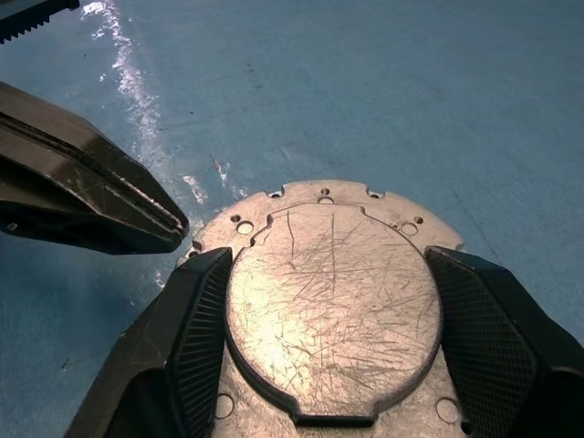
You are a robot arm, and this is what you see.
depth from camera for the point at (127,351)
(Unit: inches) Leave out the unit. 2.5
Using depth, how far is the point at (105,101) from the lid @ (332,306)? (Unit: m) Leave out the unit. 0.186
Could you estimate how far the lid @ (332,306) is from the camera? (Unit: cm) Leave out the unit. 8.8
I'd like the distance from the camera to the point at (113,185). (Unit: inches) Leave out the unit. 3.7
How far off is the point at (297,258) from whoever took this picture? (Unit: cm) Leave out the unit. 9.8
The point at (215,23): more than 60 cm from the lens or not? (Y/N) N
